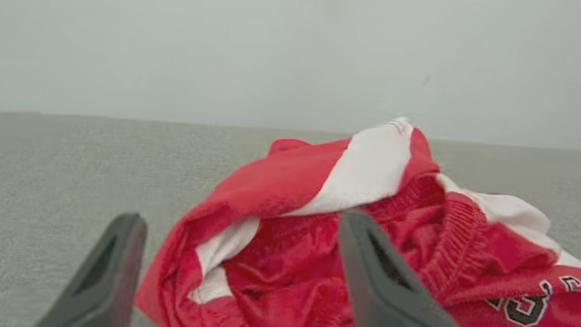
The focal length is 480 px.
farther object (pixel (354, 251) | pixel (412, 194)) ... Pixel (412, 194)
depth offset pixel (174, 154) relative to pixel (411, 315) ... 0.295 m
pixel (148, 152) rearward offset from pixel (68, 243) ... 0.109 m
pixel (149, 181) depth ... 0.328 m
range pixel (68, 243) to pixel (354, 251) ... 0.218 m
